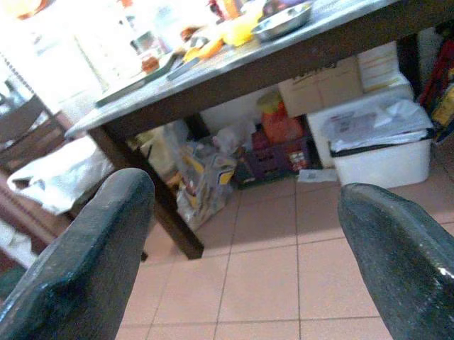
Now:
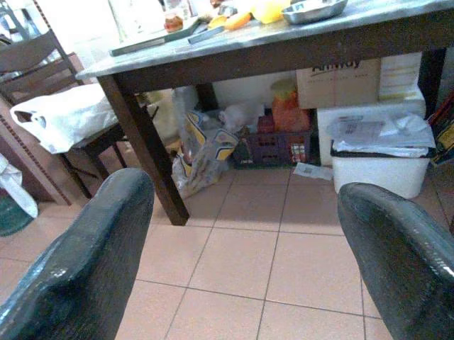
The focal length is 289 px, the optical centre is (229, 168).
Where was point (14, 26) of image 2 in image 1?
[0, 99]
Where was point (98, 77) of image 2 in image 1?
[88, 130]
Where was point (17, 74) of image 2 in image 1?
[9, 143]
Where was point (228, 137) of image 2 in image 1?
[226, 160]
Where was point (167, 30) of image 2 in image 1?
[145, 71]
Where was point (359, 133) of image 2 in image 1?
[353, 129]
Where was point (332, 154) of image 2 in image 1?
[332, 155]
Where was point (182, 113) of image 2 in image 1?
[176, 147]
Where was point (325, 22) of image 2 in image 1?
[295, 32]
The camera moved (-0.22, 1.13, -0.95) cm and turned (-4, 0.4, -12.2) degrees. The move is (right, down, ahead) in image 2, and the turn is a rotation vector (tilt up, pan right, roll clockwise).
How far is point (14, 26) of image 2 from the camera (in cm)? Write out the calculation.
Same point in image 1: (0, 99)
Lens distortion: small
Without the rotation = (0, 99) rotated by (4, -0.4, 12.2) degrees = (13, 28)
Parallax in y = 28 - 26 = 2 px, too small to triangulate
Estimated depth ≈ 134.2 cm
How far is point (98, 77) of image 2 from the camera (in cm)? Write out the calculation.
Same point in image 1: (88, 130)
Lens distortion: small
Without the rotation = (88, 130) rotated by (4, -0.4, 12.2) degrees = (97, 79)
Parallax in y = 79 - 77 = 2 px, too small to triangulate
Estimated depth ≈ 85.1 cm
